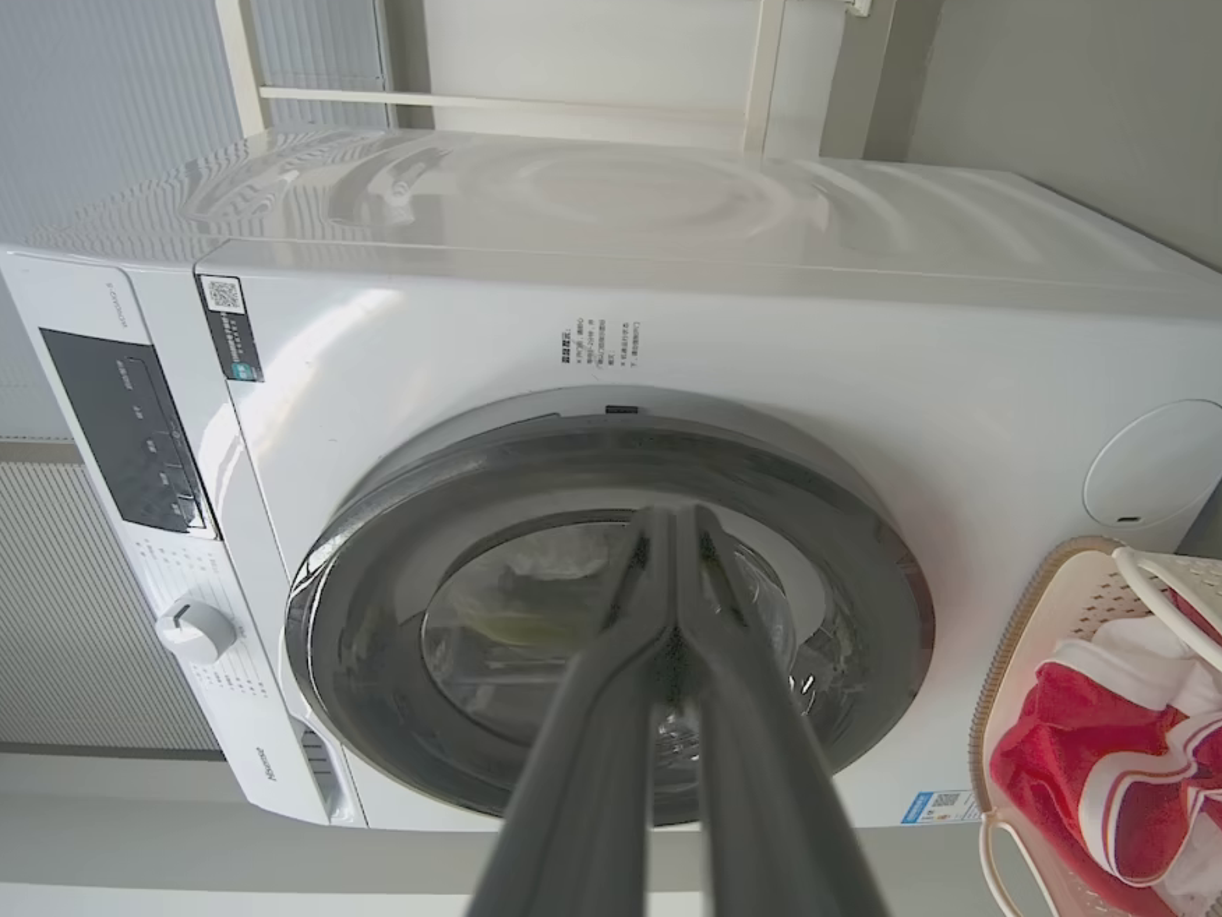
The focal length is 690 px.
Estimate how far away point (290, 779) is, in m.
0.612
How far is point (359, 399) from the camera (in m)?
0.399
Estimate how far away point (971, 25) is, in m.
0.805
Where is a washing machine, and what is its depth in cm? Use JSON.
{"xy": [421, 346], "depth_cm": 38.0}
